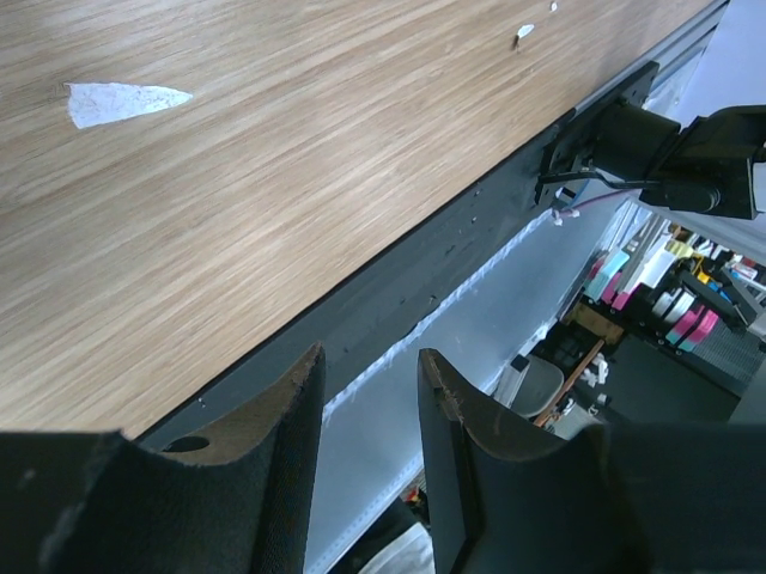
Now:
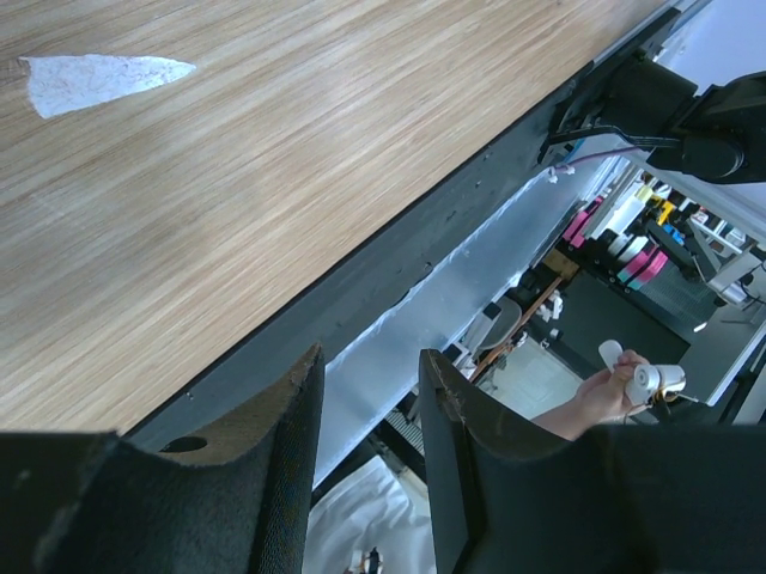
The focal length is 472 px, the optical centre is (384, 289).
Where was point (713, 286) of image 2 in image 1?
[755, 331]
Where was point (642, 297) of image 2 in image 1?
[695, 358]
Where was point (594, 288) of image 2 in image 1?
[644, 353]
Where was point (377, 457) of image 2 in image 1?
[418, 524]
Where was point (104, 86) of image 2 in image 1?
[123, 107]
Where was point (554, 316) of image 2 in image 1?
[600, 380]
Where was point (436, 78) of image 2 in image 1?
[408, 115]
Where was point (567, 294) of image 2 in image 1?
[616, 360]
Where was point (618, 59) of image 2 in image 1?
[600, 105]
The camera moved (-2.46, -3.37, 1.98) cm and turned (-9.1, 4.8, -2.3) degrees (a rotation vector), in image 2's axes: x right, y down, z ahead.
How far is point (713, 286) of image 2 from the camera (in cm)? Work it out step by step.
Match in image 1: (755, 331)
Lens distortion: small
Corrected for the turn = (755, 331) rotated by (9.1, -4.8, 2.3) degrees = (693, 269)
Parallax in x = 693 − 713 = -20 px
Pixels from centre = 693 − 384 = 309 px
Depth = (focal length × move right − pixels from centre × move ahead) / parallax = (472 × (-2.46) − 309 × 1.98) / (-20) = (-1161.12 − 611.82) / (-20) = -1772.94 / (-20) = 88.6 cm
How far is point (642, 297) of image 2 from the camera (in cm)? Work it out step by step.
Match in image 1: (695, 358)
Lens distortion: small
Corrected for the turn = (695, 358) rotated by (9.1, -4.8, 2.3) degrees = (637, 292)
Parallax in x = 637 − 642 = -5 px, too small to triangulate
Depth ≈ 413.5 cm
